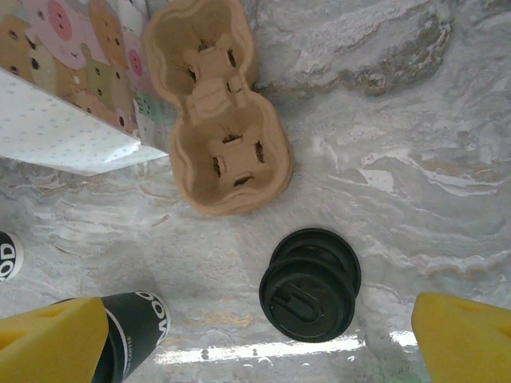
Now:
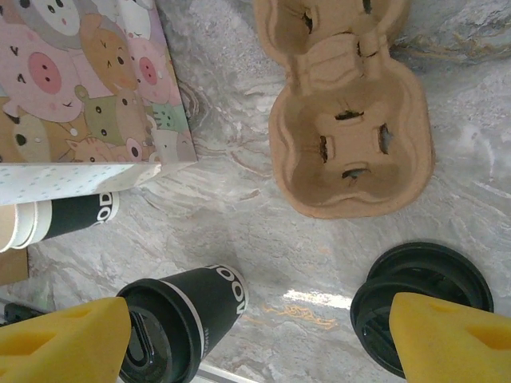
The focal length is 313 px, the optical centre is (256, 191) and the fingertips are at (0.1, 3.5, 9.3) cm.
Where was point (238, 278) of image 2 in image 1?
[157, 299]
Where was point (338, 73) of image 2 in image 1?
[216, 104]
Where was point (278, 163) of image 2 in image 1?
[179, 178]
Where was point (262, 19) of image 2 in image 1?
[154, 70]
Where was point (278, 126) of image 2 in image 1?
[175, 148]
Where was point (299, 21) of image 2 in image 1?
[184, 73]
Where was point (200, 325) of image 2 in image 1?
[123, 334]
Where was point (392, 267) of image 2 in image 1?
[285, 250]
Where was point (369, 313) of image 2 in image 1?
[271, 289]
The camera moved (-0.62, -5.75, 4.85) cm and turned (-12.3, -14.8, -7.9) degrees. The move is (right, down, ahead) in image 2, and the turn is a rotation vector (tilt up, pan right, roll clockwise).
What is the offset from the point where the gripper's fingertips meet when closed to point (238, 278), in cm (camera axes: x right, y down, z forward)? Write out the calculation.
Same point in image 1: (157, 299)
Lens distortion: small
With the camera's turn undone = (157, 299) rotated by (12.3, 14.8, 7.9) degrees = (235, 217)
Shift in y = 217 − 278 = -61 px
Pixels from centre = 217 − 191 = 26 px
Depth = (focal length × move down − pixels from centre × move ahead) ÷ shift = (313 × (-5.75) − 26 × 4.85) ÷ (-61) = (-1799.75 − 126.1) ÷ (-61) = -1925.85 ÷ (-61) = 31.6 cm
Right of the camera = (x − centre x) × depth ÷ focal length = (238 − 256) × 31.6 ÷ 313 = -1.8 cm
Down from the camera = (y − centre y) × depth ÷ focal length = (278 − 191) × 31.6 ÷ 313 = 8.8 cm
From the fingertips = (right, down, depth) − fingertips = (-1.8, 8.8, 31.6) − (0.1, 3.5, 9.3) = (-1.9, 5.3, 22.3) cm
Between the fingers? no
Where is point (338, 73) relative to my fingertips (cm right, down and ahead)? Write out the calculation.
Same point in image 1: (216, 104)
Lens distortion: small
With the camera's turn undone = (216, 104) rotated by (12.3, 14.8, 7.9) degrees = (316, 25)
Shift in y = 25 − 73 = -48 px
Pixels from centre = 25 − 191 = -166 px
Depth = (focal length × move down − pixels from centre × move ahead) ÷ shift = (313 × (-5.75) − (-166) × 4.85) ÷ (-48) = (-1799.75 − (-805.1)) ÷ (-48) = -994.65 ÷ (-48) = 20.7 cm
Right of the camera = (x − centre x) × depth ÷ focal length = (338 − 256) × 20.7 ÷ 313 = 5.4 cm
Down from the camera = (y − centre y) × depth ÷ focal length = (73 − 191) × 20.7 ÷ 313 = -7.8 cm
From the fingertips = (right, down, depth) − fingertips = (5.4, -7.8, 20.7) − (0.1, 3.5, 9.3) = (5.3, -11.3, 11.4) cm
Between the fingers? no
